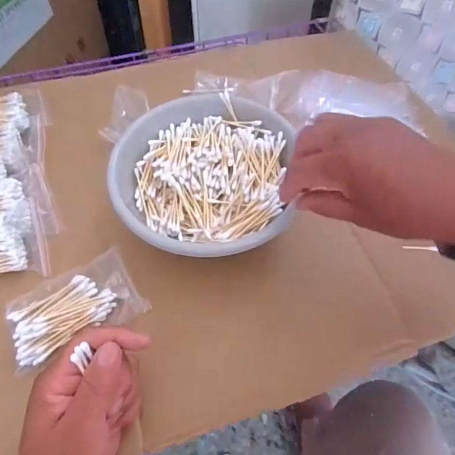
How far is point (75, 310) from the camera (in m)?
0.321
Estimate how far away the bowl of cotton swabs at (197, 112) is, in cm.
36.7
